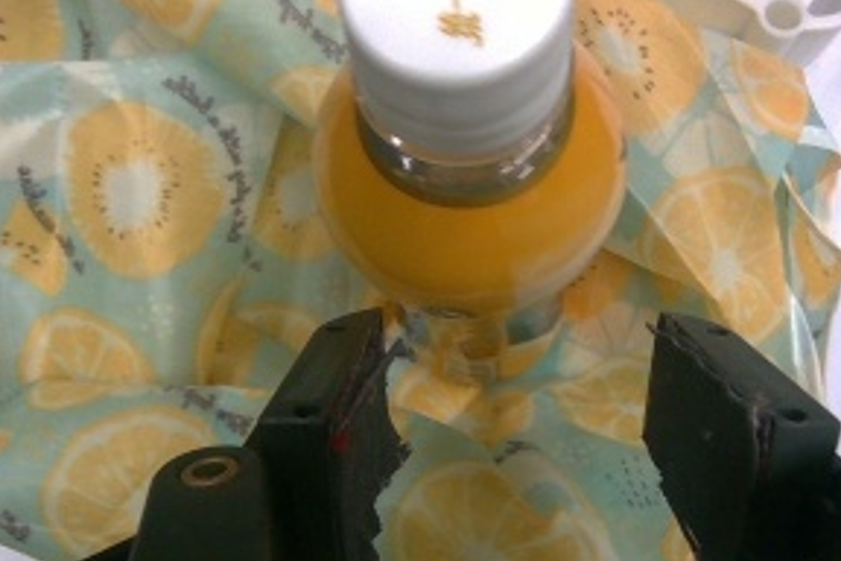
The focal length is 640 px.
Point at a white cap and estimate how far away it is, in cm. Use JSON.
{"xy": [459, 54], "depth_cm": 7.4}
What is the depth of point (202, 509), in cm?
6.4
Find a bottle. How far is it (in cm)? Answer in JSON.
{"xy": [468, 153], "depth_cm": 8.8}
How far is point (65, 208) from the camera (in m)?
0.182
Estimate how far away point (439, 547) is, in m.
0.140
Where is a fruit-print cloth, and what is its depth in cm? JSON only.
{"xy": [106, 276], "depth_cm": 18.4}
